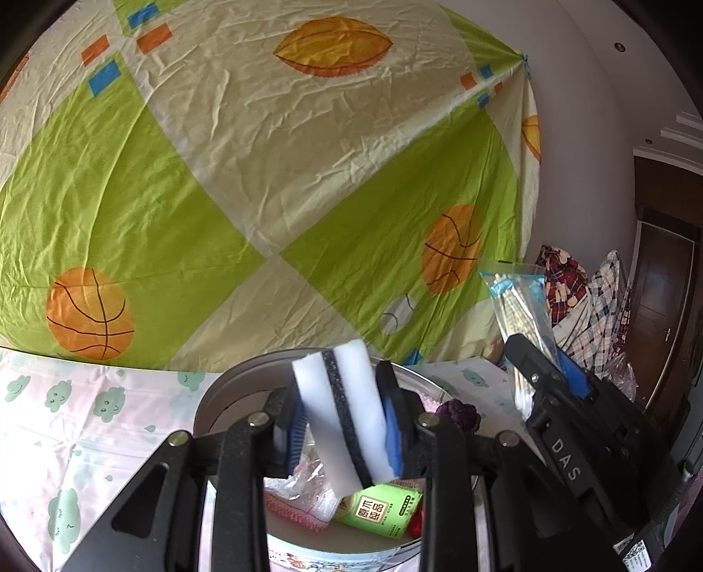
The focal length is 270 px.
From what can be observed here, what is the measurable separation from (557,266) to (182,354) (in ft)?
2.89

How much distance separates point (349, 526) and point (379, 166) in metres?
0.38

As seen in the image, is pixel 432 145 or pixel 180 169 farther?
pixel 432 145

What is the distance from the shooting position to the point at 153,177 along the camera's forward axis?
205mm

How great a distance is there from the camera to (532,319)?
5.79 inches

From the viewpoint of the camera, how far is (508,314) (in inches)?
6.05

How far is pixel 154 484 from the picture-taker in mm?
48

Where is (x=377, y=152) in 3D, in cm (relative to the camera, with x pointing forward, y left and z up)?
(30.3, -4.3, 18.8)

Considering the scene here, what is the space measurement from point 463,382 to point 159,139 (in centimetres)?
57.6

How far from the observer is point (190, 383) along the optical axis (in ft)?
1.01

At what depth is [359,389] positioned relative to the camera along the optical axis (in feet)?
0.30

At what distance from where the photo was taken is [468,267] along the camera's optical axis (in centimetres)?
45.4

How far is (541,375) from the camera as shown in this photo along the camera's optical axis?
0.12 metres

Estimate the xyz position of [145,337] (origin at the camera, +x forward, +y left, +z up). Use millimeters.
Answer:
(280, 259, -48)

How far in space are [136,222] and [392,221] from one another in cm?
33.2

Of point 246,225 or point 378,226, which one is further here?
point 378,226

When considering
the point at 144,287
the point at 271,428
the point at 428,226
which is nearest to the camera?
the point at 271,428
